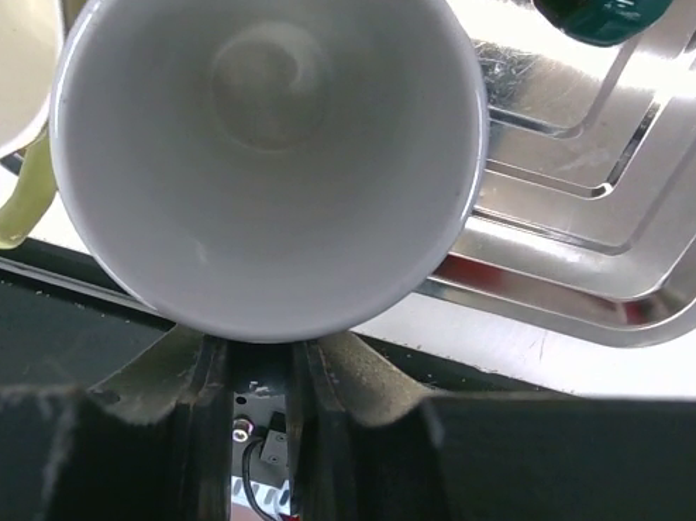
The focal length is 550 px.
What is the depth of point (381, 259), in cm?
9.5
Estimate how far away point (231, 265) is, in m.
0.102
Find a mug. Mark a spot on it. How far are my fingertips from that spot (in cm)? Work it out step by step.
Where the fingertips would meet: pixel (262, 289), depth ~ 14.9 cm
Mug: pixel (271, 118), depth ~ 13.0 cm
Ahead = object depth - fingertip depth = 13.0 - 14.9 = -1.9 cm
Right of the fingertips ~ 0.2 cm
Down from the fingertips ~ -4.3 cm
Distance = sqrt(ahead**2 + right**2 + down**2) = sqrt((-1.9)**2 + 0.2**2 + (-4.3)**2) = 4.7 cm
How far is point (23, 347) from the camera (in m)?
0.325
